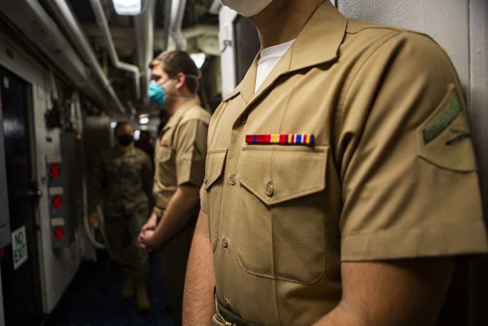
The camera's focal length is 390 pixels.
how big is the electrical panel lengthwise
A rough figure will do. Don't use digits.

Two feet.

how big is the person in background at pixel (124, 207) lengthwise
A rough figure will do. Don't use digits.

Five feet.

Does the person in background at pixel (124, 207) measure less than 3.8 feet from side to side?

Yep.

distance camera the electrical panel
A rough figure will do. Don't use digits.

Nine feet.

